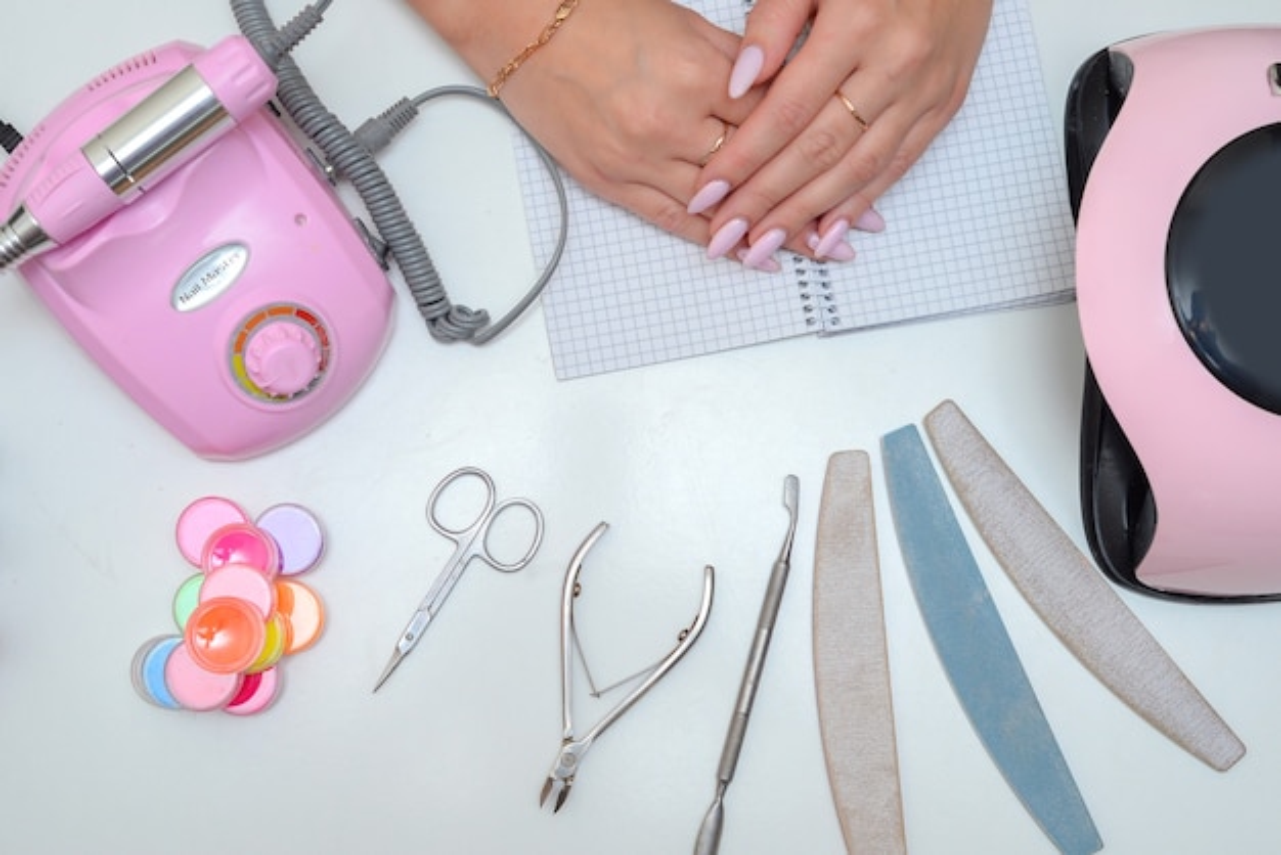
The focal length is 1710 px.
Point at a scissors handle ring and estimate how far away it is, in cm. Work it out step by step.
Position in the image: (533, 543)
Opposite edges: (500, 569), (528, 500)
Span in the image = sqrt((528 - 500)^2 + (569 - 500)^2) = 74 px
Real span ≈ 2.8 cm
Depth = focal length * real span / span in the image = 1710 * 2.8 / 74 = 64.7 cm
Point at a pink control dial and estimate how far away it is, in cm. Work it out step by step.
Position in the image: (283, 358)
Opposite edges: (250, 338), (316, 377)
Span in the image = sqrt((316 - 250)^2 + (377 - 338)^2) = 77 px
Real span ≈ 2.7 cm
Depth = focal length * real span / span in the image = 1710 * 2.7 / 77 = 60.0 cm
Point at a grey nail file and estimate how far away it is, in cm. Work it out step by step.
Position in the image: (1073, 594)
Opposite edges: (925, 418), (1224, 766)
Span in the image = sqrt((1224 - 925)^2 + (766 - 418)^2) = 459 px
Real span ≈ 17.3 cm
Depth = focal length * real span / span in the image = 1710 * 17.3 / 459 = 64.5 cm
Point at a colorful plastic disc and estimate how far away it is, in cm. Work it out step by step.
Position in the image: (224, 635)
Opposite edges: (185, 639), (264, 628)
Span in the image = sqrt((264 - 185)^2 + (639 - 628)^2) = 80 px
Real span ≈ 2.9 cm
Depth = focal length * real span / span in the image = 1710 * 2.9 / 80 = 62.0 cm
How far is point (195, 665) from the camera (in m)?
0.613
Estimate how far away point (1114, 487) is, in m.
0.632
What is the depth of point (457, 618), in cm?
63.7
